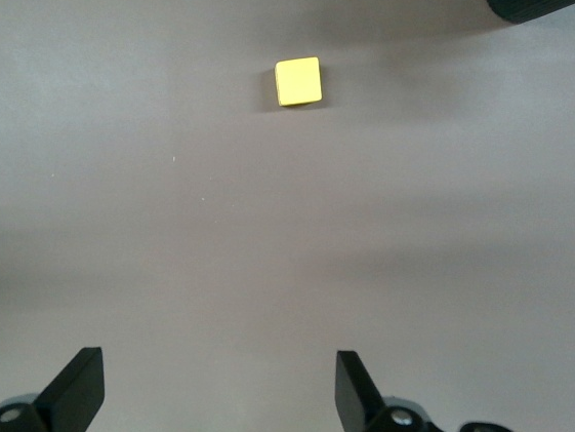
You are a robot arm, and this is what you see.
[request] How far is the block at (298,75) from where the fingertips are in centimetres? Round it.
[reply] 38
